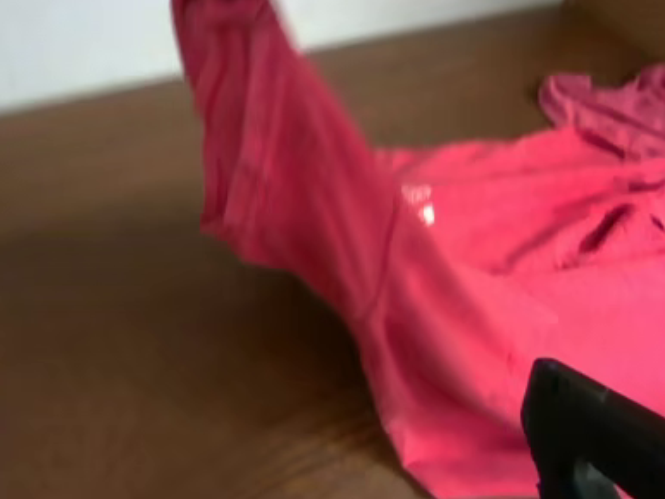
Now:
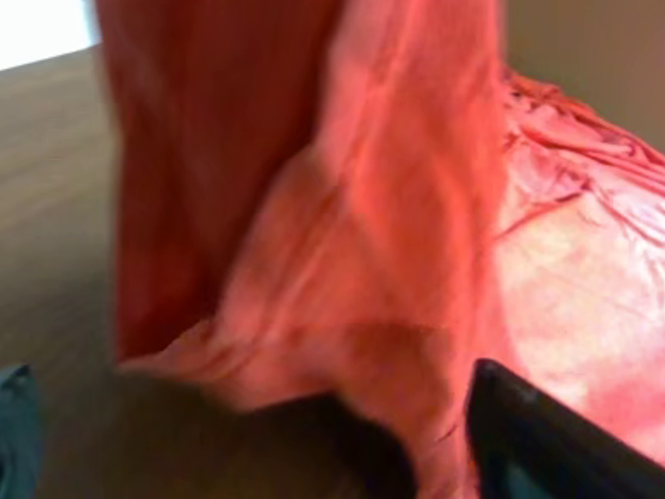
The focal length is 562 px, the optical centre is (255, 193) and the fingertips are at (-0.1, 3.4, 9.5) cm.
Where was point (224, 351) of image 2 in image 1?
[229, 228]
